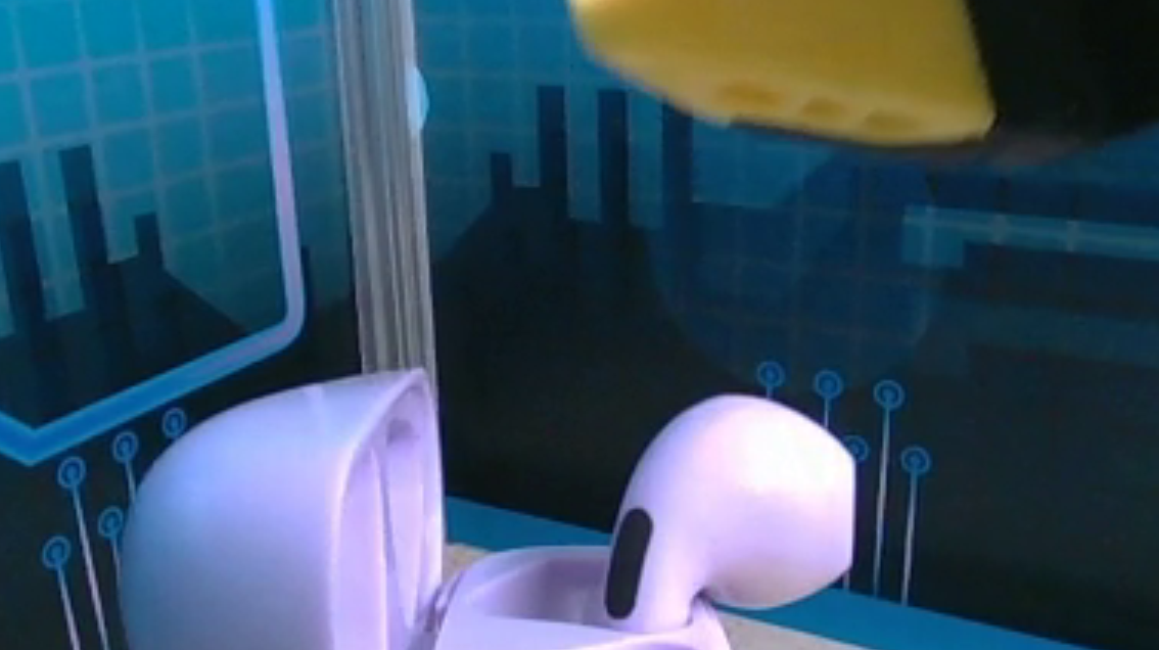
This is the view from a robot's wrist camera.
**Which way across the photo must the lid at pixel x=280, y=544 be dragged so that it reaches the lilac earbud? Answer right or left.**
Right

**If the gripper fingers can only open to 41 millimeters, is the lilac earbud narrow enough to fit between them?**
Yes

